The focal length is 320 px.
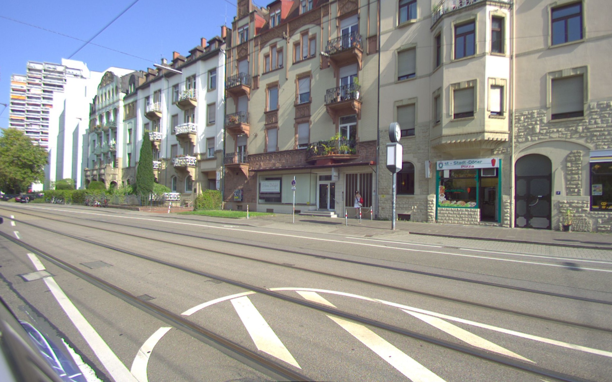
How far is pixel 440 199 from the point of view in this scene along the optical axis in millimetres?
17958

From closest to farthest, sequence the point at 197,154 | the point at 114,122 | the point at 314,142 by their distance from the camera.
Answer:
1. the point at 314,142
2. the point at 197,154
3. the point at 114,122

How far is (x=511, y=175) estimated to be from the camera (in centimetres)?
1588

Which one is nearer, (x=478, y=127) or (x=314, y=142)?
(x=478, y=127)

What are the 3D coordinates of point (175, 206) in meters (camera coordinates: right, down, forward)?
(-13.90, 1.75, 35.19)

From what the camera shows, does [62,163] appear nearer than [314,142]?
No

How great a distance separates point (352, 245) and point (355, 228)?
18.3 ft

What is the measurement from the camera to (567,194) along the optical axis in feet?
47.7

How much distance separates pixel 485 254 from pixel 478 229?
621 cm

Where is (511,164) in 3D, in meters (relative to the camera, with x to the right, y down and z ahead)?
(10.51, -1.26, 15.89)

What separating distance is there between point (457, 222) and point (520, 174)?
3.79 m

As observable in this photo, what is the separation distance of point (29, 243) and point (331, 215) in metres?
16.4

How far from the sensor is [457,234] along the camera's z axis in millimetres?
13784

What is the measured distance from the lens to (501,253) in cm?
1038

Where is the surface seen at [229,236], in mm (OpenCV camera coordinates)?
(-2750, 1751, 12135)

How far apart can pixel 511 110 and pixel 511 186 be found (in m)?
3.75

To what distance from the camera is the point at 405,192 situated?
917 inches

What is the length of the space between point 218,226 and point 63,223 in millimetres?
7759

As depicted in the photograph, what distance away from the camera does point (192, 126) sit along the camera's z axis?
33.6 m

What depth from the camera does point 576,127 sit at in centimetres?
1441

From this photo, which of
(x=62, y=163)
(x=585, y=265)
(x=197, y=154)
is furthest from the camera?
(x=62, y=163)

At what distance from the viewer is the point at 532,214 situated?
15515 mm

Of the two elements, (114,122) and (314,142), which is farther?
(114,122)
